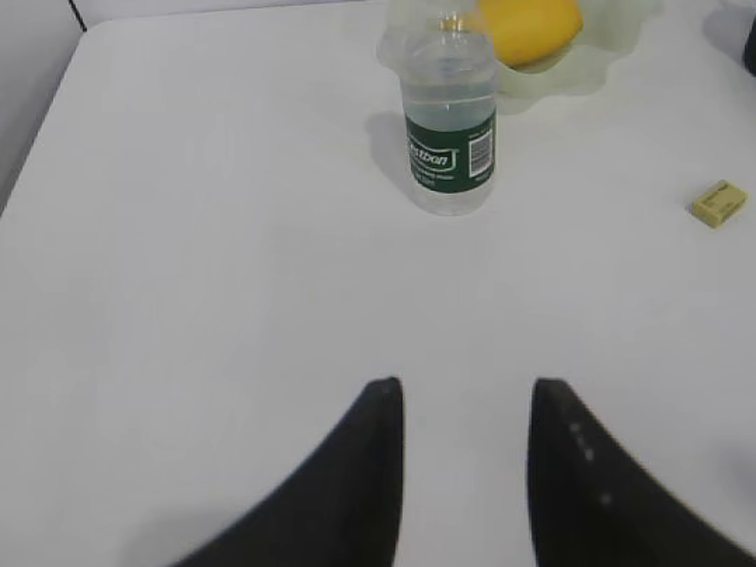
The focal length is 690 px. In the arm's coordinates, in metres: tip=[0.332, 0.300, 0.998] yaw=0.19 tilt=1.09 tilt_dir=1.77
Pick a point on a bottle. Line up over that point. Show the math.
Bottle: at (449, 101)
Where the gripper would land: below the picture
Error right in the picture ≈ -0.006 m
Error up in the picture ≈ 0.271 m
Picture right, in the arm's axes = (cos(yaw), sin(yaw)) = (cos(0.19), sin(0.19)) = (0.982, 0.189)
Picture up, in the arm's axes = (-sin(yaw), cos(yaw)) = (-0.189, 0.982)
Move = error right * picture right + error up * picture up = -0.006 * (0.982, 0.189) + 0.271 * (-0.189, 0.982) = (-0.057, 0.265) m
New position = tip + move = (0.332, 0.300) + (-0.057, 0.265) = (0.275, 0.565) m
Distance to move = sqrt((-0.057)^2 + 0.265^2) = 0.271 m
Lined up before moving (within 0.02 m)? 0.271 >= 0.02, so no
